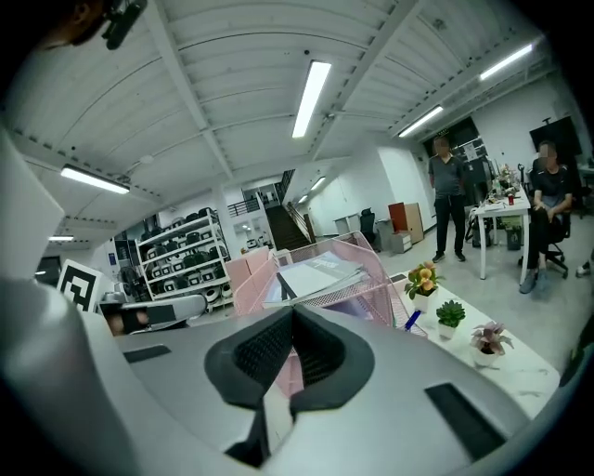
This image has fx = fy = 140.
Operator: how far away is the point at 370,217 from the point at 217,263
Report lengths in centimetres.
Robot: 352.2 centimetres.
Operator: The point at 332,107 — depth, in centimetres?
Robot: 180.7 centimetres.
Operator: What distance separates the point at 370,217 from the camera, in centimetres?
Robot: 296.9 centimetres.
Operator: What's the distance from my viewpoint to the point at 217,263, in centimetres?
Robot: 272.2 centimetres.
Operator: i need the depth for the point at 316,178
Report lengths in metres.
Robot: 4.837 metres.
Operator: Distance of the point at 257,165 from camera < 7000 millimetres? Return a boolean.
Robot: True
